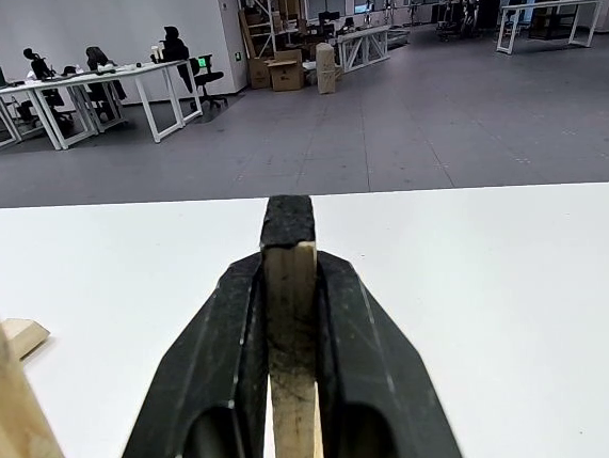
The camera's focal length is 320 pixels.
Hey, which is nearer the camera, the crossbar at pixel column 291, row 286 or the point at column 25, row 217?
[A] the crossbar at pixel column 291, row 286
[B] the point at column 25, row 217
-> A
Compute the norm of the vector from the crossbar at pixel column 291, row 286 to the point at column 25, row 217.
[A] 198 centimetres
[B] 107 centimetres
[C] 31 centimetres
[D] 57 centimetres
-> D
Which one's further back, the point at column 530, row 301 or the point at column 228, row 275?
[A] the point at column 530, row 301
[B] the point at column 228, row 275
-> A
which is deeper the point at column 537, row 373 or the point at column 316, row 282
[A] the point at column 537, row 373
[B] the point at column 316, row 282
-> A
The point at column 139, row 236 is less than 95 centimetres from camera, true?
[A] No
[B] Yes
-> B
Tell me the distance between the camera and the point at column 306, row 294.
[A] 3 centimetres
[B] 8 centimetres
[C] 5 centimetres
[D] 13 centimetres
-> B
